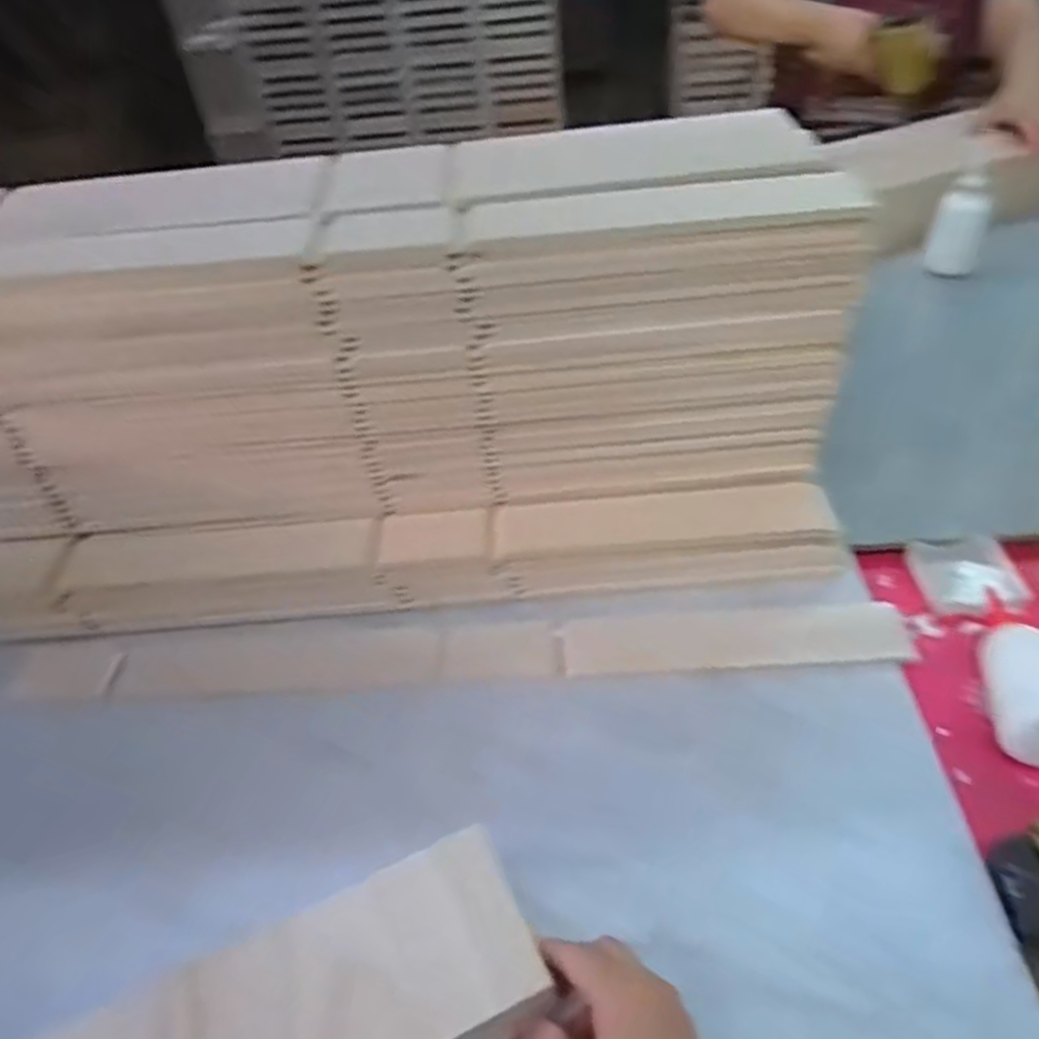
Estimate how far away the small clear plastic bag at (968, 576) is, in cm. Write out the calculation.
Edge pixels: (904, 549), (1031, 598)
Physical size ≈ 12.1 cm
Size in the image = √((1031 - 904)² + (598 - 549)²) = 136 px
Focal length ≈ 790 px
Distance from the camera = focal length × physical size / size in the image = 790 × 12.1 / 136 = 70.3 cm
